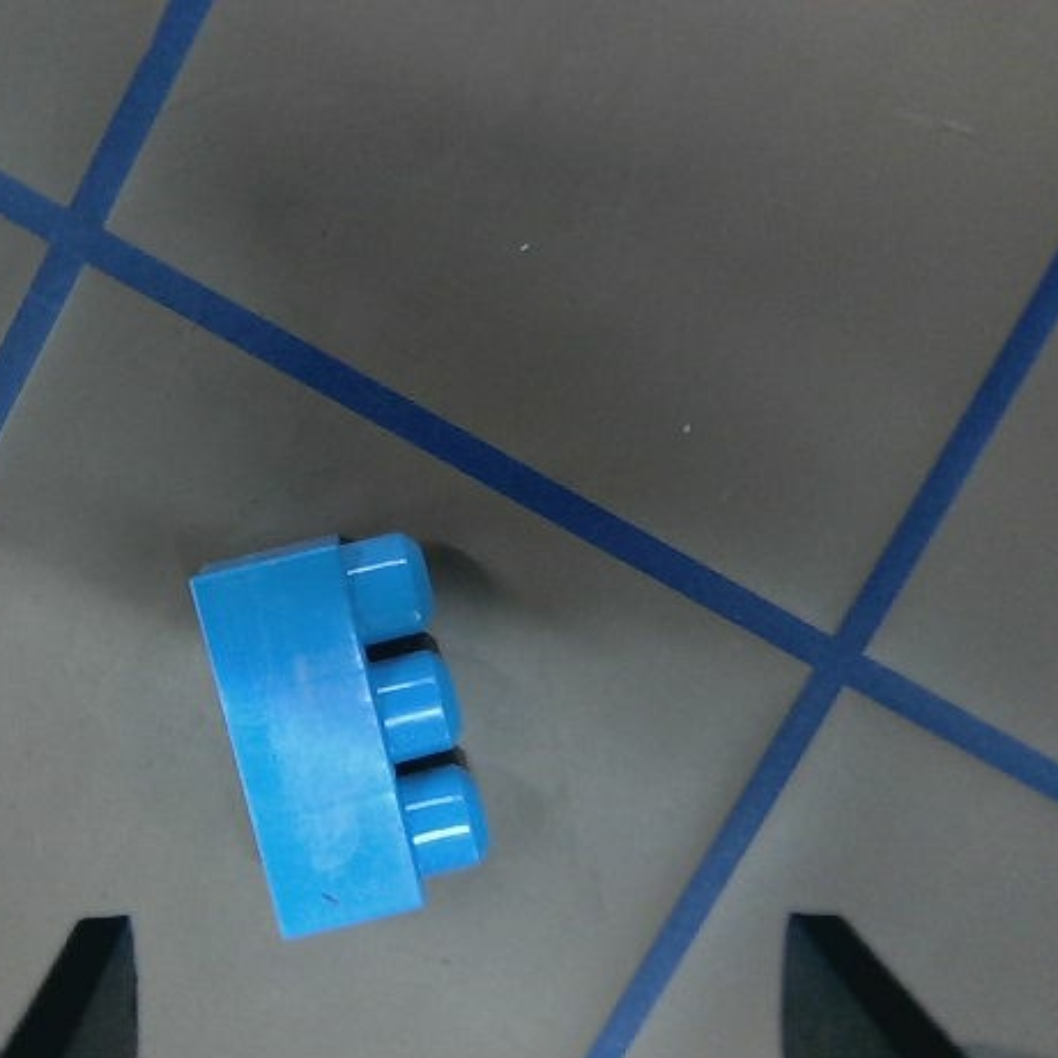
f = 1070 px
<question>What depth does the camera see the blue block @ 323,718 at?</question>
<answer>The camera is 26.1 cm from the blue block @ 323,718.</answer>
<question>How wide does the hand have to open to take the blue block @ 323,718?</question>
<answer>Around 5.6 cm across.</answer>
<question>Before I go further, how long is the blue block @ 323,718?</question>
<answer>Roughly 9.6 cm.</answer>
